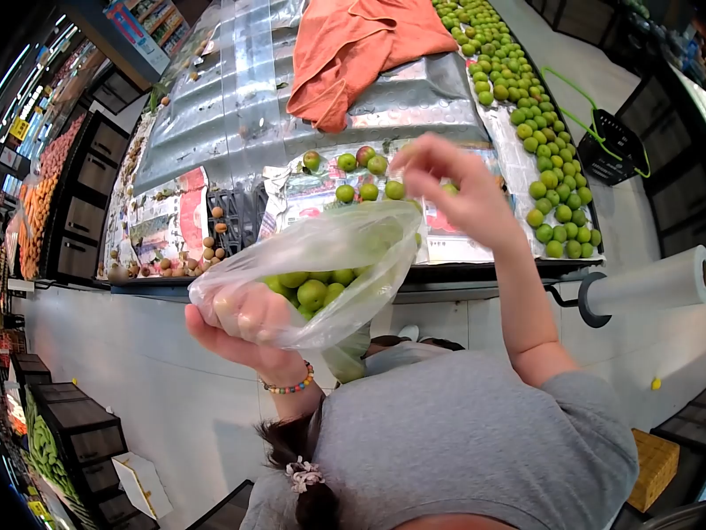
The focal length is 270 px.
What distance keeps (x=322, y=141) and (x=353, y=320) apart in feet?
1.422

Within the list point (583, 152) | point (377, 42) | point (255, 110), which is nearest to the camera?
point (377, 42)

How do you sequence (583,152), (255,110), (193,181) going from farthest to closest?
(583,152)
(193,181)
(255,110)

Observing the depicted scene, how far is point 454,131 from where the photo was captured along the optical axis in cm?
48.0

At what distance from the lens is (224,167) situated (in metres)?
0.581

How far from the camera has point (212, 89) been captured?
52.1 centimetres

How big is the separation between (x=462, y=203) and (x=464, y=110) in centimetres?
42.1

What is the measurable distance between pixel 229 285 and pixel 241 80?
0.568 meters

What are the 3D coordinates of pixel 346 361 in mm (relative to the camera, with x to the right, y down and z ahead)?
(-9, 127, 345)

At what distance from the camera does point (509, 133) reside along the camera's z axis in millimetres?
493

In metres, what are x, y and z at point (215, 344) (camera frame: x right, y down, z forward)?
(-0.111, 0.063, 0.193)

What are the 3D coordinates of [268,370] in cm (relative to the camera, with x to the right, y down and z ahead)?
(-7.8, 9.7, 22.9)

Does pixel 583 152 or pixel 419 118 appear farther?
pixel 583 152

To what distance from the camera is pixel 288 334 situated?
0.199 meters

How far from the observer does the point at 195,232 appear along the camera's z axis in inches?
23.34

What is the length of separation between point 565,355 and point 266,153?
0.646 meters

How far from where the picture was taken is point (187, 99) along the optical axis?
0.527 m

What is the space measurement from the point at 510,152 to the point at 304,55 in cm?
50.0

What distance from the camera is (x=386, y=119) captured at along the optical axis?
0.507 metres

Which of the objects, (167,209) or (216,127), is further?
(167,209)

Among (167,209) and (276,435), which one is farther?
(167,209)

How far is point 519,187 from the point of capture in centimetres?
46.9

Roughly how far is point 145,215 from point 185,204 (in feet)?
0.640
